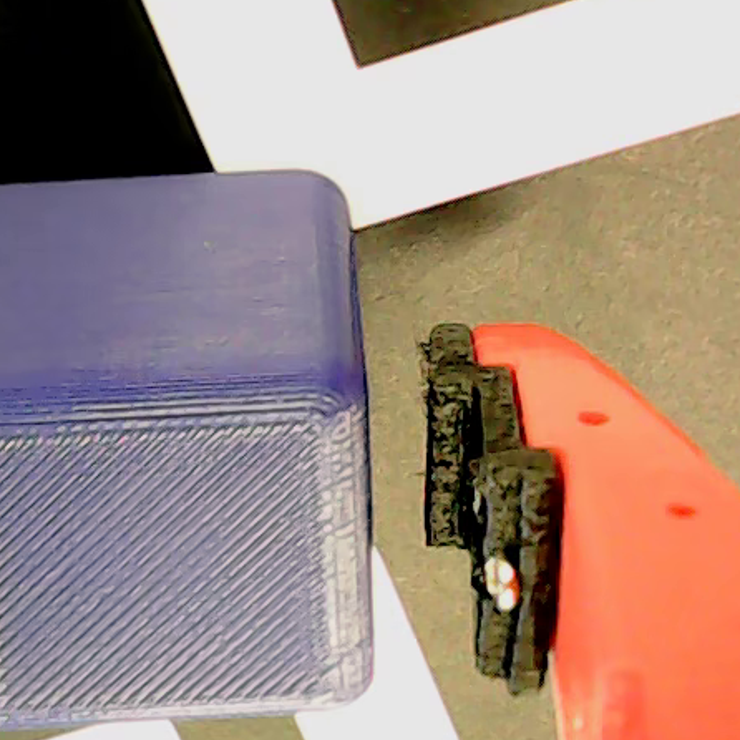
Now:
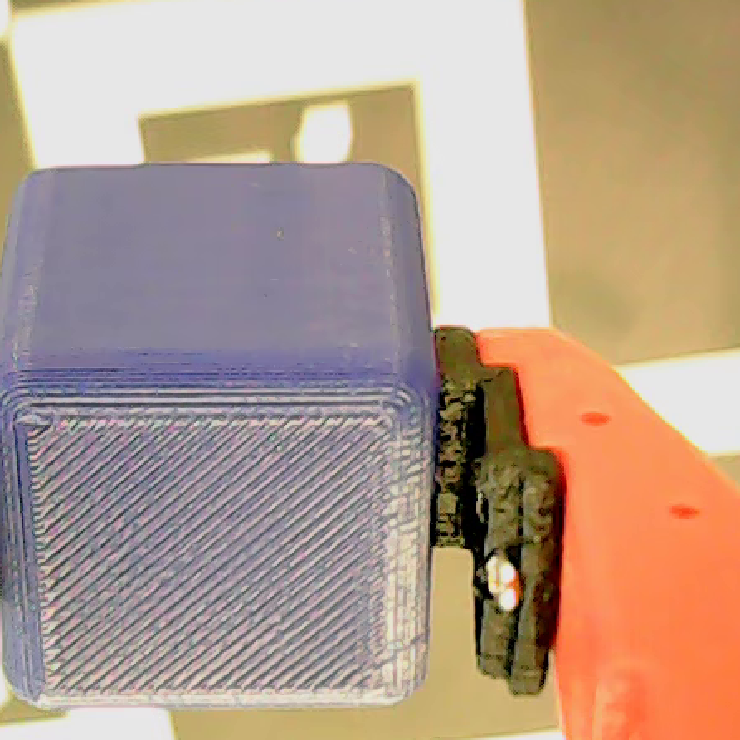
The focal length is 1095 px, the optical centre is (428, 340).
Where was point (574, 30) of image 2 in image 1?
out of view
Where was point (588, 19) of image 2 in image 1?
out of view
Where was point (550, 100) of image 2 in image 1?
out of view
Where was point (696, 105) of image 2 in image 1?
out of view
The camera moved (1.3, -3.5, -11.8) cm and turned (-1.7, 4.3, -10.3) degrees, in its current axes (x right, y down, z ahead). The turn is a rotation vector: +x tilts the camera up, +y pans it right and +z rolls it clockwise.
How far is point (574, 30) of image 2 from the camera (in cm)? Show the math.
Same point in image 1: out of view, so can't triangulate
Depth ≈ 16.5 cm
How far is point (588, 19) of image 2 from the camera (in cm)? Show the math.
Same point in image 1: out of view, so can't triangulate
Depth ≈ 16.4 cm
